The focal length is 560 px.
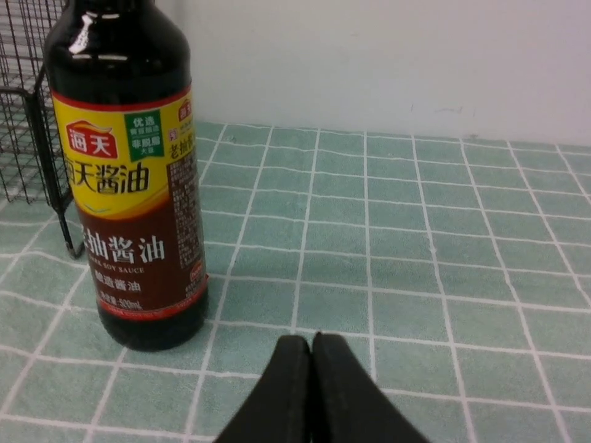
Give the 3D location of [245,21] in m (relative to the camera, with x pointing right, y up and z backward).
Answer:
(-0.048, 0.192, -0.541)

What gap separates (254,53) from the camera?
55.7 cm

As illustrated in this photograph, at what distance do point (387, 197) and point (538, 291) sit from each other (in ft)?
0.492

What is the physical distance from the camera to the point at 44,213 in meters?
0.447

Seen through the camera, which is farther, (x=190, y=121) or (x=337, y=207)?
(x=337, y=207)

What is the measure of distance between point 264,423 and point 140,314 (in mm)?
232

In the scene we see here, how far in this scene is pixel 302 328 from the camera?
1.131ft

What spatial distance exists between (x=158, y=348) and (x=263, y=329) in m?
0.064

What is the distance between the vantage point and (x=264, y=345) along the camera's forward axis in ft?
1.090

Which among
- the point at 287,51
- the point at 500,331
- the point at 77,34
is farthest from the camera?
the point at 287,51

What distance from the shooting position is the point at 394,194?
49.0cm

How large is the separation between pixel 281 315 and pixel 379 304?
6.6 centimetres

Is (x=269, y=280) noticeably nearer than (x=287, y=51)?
Yes

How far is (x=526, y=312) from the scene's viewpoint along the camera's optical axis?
0.363 metres

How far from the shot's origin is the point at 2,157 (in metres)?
0.524

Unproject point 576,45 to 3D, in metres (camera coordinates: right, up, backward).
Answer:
(0.259, 0.162, -0.521)

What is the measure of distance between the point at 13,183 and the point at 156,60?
12.66 inches

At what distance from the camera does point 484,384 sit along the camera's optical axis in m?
0.311

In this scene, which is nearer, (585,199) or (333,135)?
(585,199)

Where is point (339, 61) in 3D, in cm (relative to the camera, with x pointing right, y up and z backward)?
(4.3, 15.7, -55.3)

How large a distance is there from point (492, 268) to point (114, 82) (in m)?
0.293

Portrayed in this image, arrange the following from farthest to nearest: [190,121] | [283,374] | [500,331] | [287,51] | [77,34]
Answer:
[287,51]
[500,331]
[190,121]
[77,34]
[283,374]

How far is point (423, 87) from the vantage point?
560 millimetres
